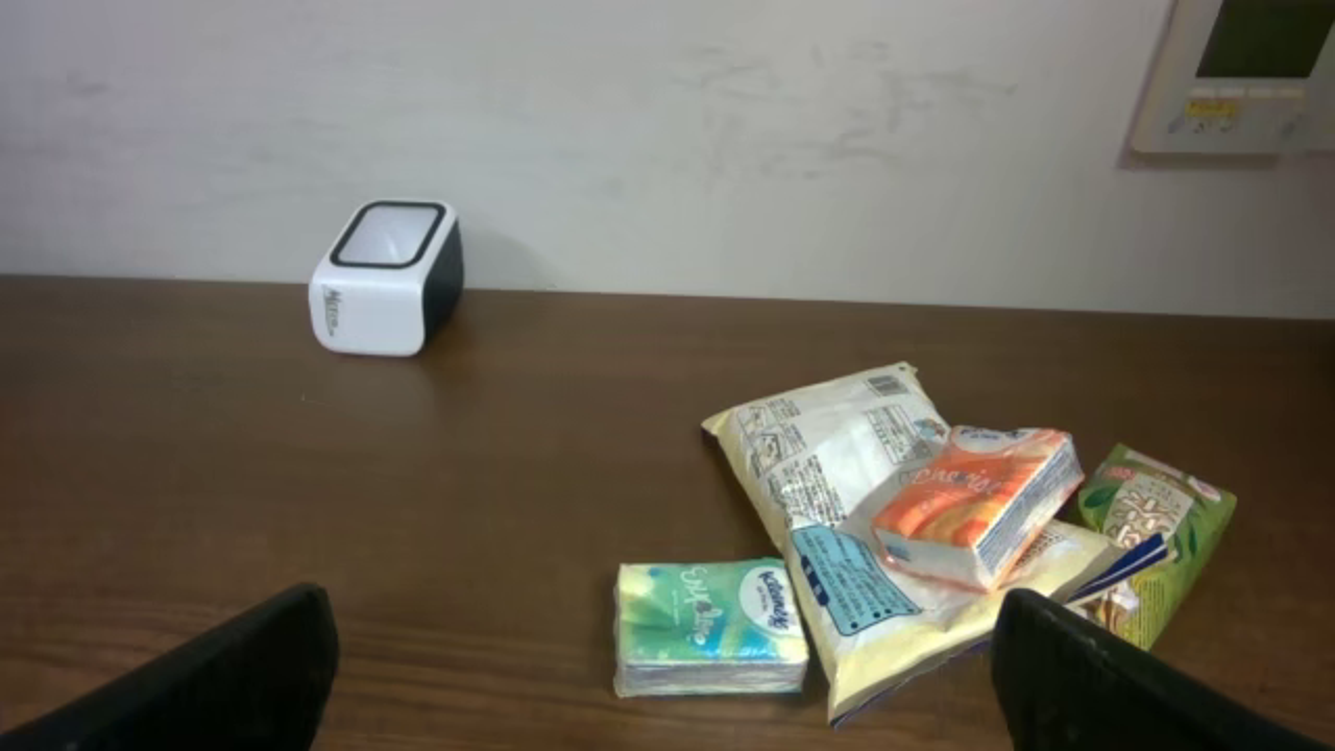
Prompt: Please work out how wide the green tissue pack is.
Response: 4.9 cm.

Prompt: How long is it, the green tissue pack?
Response: 7.2 cm.

Prompt: Given the green tissue pack and the pale yellow pouch, return the one closer to the camera.
Response: The green tissue pack.

Prompt: the depth at the green snack bag?
Response: 28.5 cm.

Prompt: Which has the lower depth value, the white scanner or the orange packet?
Response: The orange packet.

